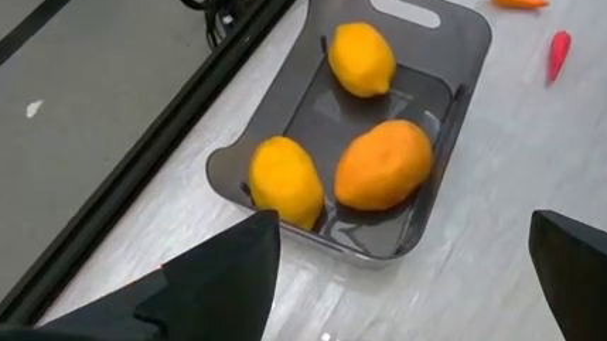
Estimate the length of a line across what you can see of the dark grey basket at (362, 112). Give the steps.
Real span ~ 14.2 cm
Opposite edges: (273, 82), (453, 149)
Apparent span = sqrt((453 - 273)**2 + (149 - 82)**2) = 192 px
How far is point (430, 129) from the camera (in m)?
0.38
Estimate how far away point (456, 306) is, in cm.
32.7
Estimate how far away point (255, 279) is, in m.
0.09
